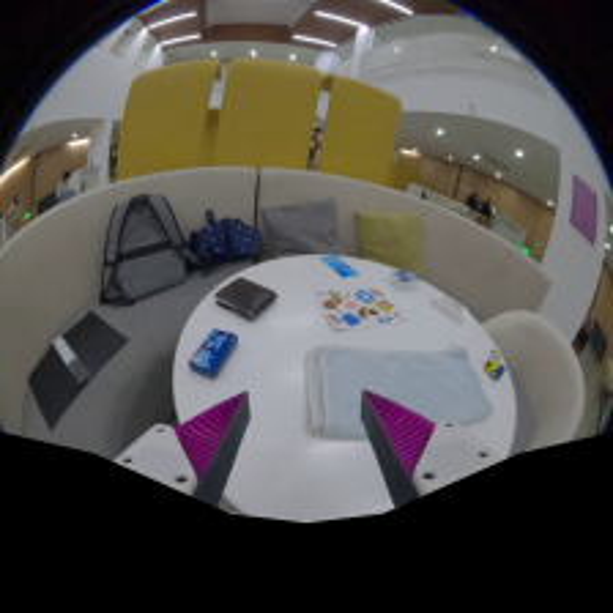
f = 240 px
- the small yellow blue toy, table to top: 2.1 centimeters
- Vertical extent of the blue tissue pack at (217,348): 2.3 centimeters
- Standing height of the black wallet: 2.7 centimeters
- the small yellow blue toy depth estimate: 44.3 centimeters
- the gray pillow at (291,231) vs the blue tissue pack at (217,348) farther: The gray pillow
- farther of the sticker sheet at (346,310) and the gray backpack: The gray backpack
